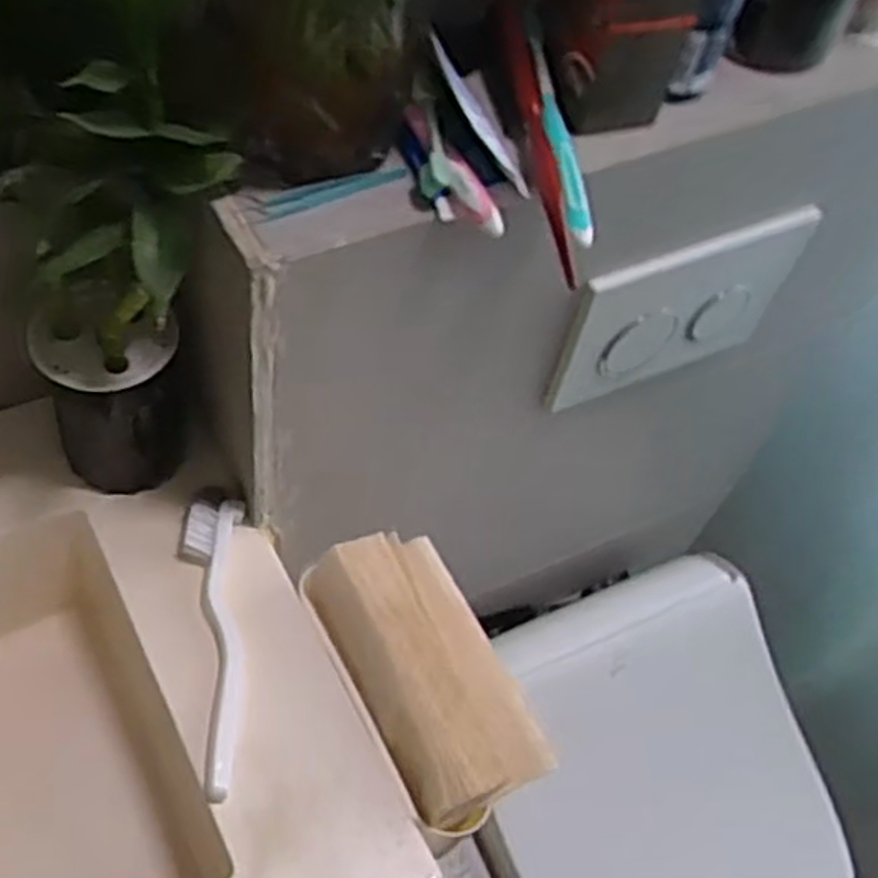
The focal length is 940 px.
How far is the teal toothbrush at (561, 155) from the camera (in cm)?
58.9
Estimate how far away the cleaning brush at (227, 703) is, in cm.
70.1
